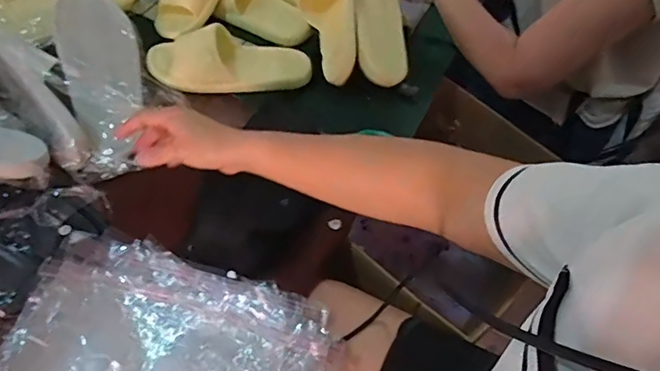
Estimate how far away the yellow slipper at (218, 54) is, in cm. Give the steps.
Edge pixels: (145, 58), (310, 59)
True size parallel to the image plane ≈ 25.2 cm
Size in the image = sqrt((310 - 145)^2 + (59 - 58)^2) = 165 px
Focal length ≈ 520 px
Depth = focal length * true size / size in the image = 520 * 25.2 / 165 = 79.4 cm
